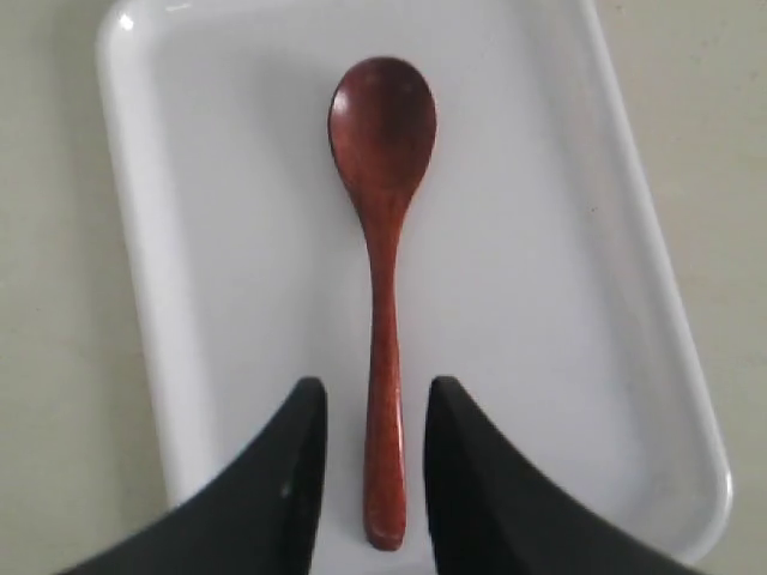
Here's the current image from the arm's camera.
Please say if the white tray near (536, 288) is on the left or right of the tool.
right
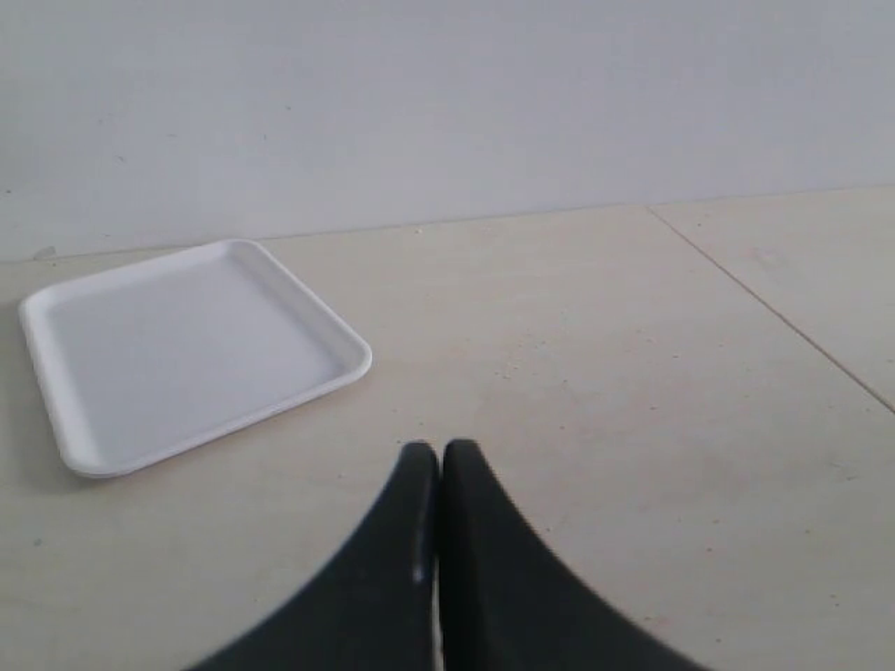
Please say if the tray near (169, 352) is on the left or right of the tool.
left
